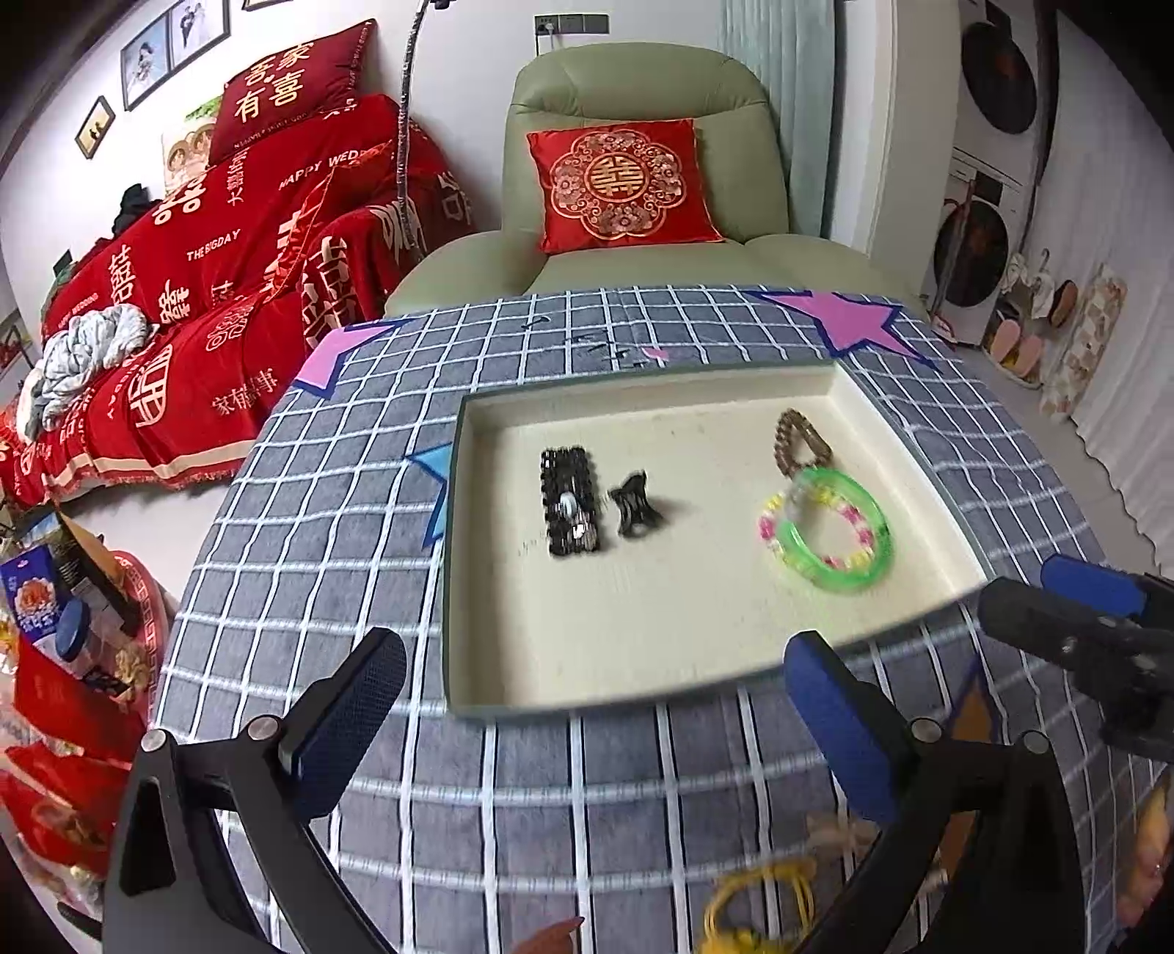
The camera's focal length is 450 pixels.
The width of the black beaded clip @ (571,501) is 2.9 cm.
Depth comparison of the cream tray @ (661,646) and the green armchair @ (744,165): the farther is the green armchair.
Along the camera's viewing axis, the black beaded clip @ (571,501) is 24.5 cm out.
